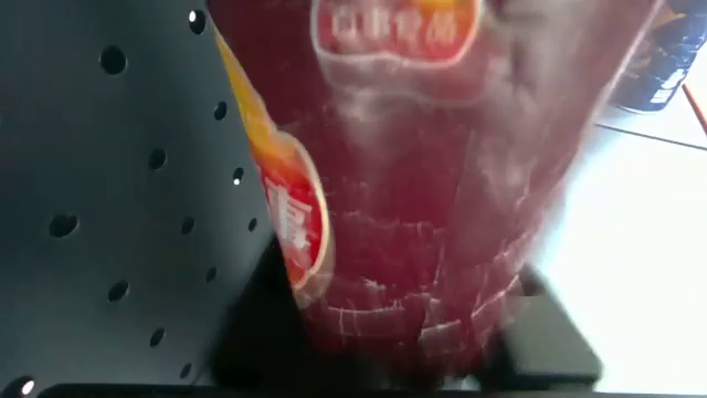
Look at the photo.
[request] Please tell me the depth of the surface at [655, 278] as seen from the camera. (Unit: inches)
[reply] The surface at [655, 278] sits about 9.7 in away.
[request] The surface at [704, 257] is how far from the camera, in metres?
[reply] The depth is 0.263 m.
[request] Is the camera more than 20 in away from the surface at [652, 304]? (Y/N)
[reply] N.
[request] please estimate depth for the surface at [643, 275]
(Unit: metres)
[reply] The camera is 0.247 m from the surface at [643, 275].
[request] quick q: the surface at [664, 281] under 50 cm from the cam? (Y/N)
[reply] Y.
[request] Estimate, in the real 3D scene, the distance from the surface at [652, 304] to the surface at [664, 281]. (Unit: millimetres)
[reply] Straight line: 28 mm.
